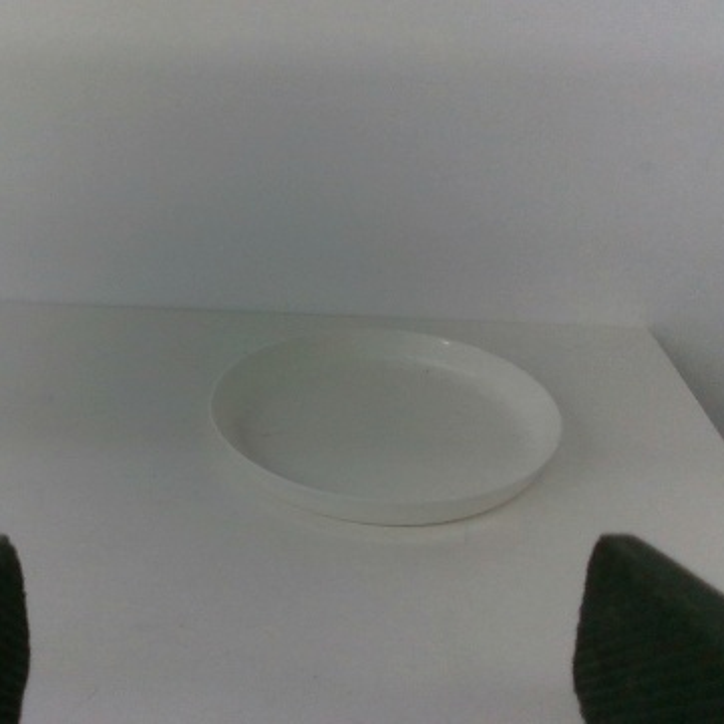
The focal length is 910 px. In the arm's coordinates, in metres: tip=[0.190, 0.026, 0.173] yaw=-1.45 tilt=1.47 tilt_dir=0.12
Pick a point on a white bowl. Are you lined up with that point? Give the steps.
White bowl: at (387, 421)
Spot straight below the gripper: below the image
Offset right in the image ≈ 0.071 m
Offset up in the image ≈ 0.348 m
Image right, in the arm's axes = (cos(yaw), sin(yaw)) = (cos(-1.45), sin(-1.45)) = (0.121, -0.993)
Image up, in the arm's axes = (-sin(yaw), cos(yaw)) = (0.993, 0.121)
Move = offset right × image right + offset up × image up = 0.071 × (0.121, -0.993) + 0.348 × (0.993, 0.121) = (0.354, -0.028) m
Goal = tip + move = (0.190, 0.026) + (0.354, -0.028) = (0.544, -0.002) m
Length of the move = √(0.354² + (-0.028)²) = 0.355 m
Lined up (within 0.02 m)? 0.355 ≥ 0.02, so no
